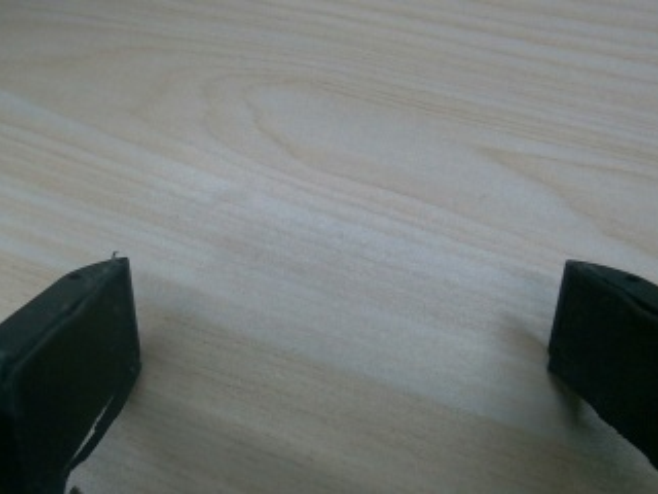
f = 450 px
[request] Is it the spot at pixel <237, 153> or the spot at pixel <595, 326> that's farther from the camera?
[reply] spot at pixel <237, 153>
[request] how much behind the spot at pixel <626, 418> is the spot at pixel <619, 95>
Measure in metres.
[reply] 0.065
[request] what is distance between the spot at pixel <356, 369> and the spot at pixel <619, 95>
Measure in metres.
[reply] 0.116
[request] Camera-to-spot at pixel <284, 392> range (metres)?
[reply] 0.094
[request] In this image, is the spot at pixel <309, 429> over 0.05 meters away from the camera? Reply YES or NO.
[reply] YES
[request] Does the spot at pixel <356, 369> fall at a range of less than 0.06 meters from the camera? Reply YES or NO.
[reply] NO
[request] what is distance between the spot at pixel <626, 418> and the spot at pixel <595, 326>
Measure in metres.
[reply] 0.015
[request] Please determine how far apart the spot at pixel <237, 153> and the spot at pixel <284, 392> are. Measure in metres.
[reply] 0.065
